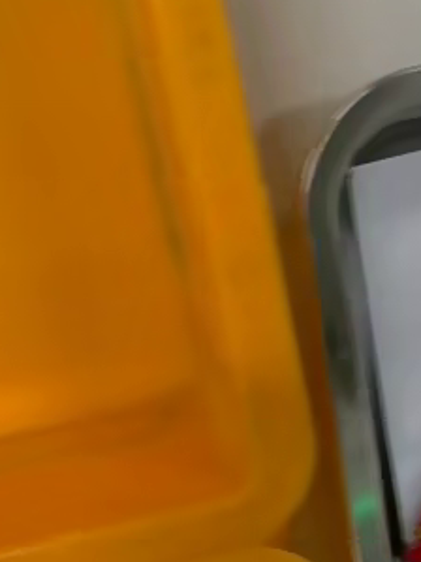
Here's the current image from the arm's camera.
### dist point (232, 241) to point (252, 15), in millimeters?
90 mm

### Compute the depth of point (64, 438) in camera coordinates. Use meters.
0.244 m

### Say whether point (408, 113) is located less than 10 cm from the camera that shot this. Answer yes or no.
no

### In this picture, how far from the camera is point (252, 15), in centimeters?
22.9 cm

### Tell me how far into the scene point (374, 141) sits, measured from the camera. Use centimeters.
23.9 cm

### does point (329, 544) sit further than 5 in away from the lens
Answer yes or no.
yes

